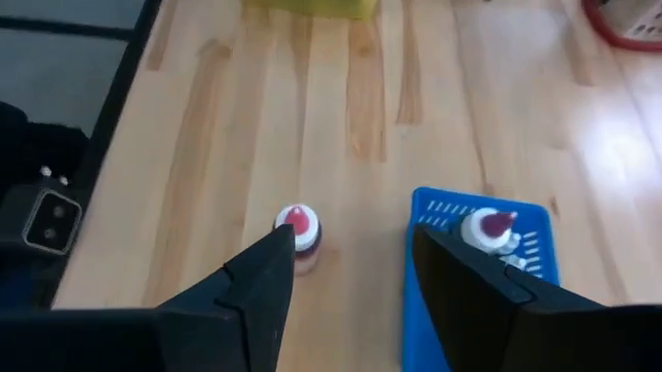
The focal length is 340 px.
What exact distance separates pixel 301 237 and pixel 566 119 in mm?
360

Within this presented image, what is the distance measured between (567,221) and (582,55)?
9.69 inches

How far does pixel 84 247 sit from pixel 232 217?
4.93 inches

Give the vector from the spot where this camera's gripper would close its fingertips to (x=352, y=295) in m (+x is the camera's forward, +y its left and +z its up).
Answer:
(0.181, -0.009, -0.075)

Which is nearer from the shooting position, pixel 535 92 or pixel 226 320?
pixel 226 320

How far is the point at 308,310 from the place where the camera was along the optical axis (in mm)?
282

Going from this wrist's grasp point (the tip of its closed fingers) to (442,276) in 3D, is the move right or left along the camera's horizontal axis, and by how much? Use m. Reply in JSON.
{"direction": "right", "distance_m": 0.018}

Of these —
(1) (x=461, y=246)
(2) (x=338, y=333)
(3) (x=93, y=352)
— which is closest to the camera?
(3) (x=93, y=352)

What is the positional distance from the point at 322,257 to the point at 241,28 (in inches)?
11.47

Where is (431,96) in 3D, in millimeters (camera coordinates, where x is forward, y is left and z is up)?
(386, -117, 102)

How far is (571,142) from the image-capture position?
1.233 feet

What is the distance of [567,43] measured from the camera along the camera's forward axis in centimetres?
44.1

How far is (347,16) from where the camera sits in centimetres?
42.3

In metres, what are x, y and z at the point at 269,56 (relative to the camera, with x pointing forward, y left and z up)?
(0.390, 0.069, 0.150)

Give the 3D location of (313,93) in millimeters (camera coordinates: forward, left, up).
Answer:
(374, 17, 102)

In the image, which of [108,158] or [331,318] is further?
[108,158]

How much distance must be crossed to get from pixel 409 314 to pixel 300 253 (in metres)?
0.09

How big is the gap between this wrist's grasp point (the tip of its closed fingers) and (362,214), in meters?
0.21

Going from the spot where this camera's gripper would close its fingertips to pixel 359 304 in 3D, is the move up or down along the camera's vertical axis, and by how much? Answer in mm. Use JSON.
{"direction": "down", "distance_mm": 83}

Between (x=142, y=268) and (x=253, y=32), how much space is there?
11.35 inches

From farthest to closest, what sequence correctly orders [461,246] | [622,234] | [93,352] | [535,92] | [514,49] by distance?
[514,49], [535,92], [622,234], [461,246], [93,352]

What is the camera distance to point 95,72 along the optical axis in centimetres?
36.3

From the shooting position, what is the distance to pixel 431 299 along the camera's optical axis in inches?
3.65

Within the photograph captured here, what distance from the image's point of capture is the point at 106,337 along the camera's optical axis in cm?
3.6

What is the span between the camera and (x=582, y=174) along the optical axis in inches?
14.15

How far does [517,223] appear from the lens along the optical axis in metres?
0.28
